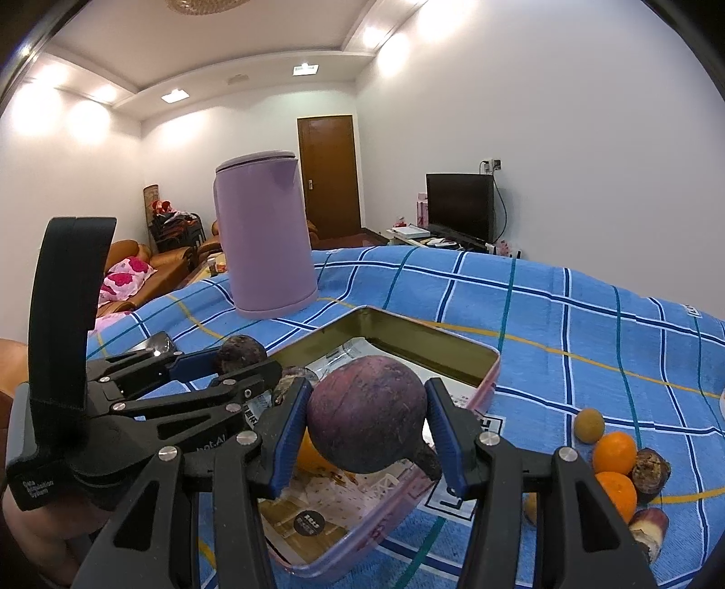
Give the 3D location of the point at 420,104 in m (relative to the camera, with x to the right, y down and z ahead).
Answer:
(0.503, -1.922, 2.020)

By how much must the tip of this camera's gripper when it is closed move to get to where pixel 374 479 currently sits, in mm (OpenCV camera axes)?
(4, 72, 28)

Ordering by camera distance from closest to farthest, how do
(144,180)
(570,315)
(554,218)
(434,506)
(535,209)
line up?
(434,506), (570,315), (554,218), (535,209), (144,180)

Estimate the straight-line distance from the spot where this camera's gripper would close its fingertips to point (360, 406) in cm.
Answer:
3.8

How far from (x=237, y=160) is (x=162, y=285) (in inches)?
97.82

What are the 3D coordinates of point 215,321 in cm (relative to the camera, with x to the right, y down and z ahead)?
(-22.5, 1.4, 37.4)

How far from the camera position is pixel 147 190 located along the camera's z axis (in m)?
2.964

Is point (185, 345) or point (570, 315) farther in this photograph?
point (185, 345)

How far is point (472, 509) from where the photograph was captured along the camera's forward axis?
12.9 cm

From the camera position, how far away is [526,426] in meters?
0.178

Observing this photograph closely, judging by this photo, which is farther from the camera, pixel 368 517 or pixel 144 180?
pixel 144 180

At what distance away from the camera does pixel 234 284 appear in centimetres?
37.4

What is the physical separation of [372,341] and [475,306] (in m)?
0.133

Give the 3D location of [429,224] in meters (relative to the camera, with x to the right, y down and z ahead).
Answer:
(0.530, -0.734, 2.211)

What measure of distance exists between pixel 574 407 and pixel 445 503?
0.143 m

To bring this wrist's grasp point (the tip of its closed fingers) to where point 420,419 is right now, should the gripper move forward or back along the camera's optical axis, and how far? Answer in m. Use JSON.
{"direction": "back", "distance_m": 0.032}

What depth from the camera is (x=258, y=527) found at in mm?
46

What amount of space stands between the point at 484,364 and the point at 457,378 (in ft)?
0.113

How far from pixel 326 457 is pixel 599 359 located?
297mm

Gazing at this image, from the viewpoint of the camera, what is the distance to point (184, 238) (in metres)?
3.158

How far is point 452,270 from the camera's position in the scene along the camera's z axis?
0.362m

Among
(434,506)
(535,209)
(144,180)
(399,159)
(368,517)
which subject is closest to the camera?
(368,517)

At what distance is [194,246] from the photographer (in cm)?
322.1

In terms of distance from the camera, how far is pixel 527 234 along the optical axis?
1.400 m

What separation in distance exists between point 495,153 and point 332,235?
3201 mm

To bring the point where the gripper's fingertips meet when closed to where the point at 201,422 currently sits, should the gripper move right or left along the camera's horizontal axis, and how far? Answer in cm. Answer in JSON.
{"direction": "left", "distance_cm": 7.1}

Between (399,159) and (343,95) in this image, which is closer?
(399,159)
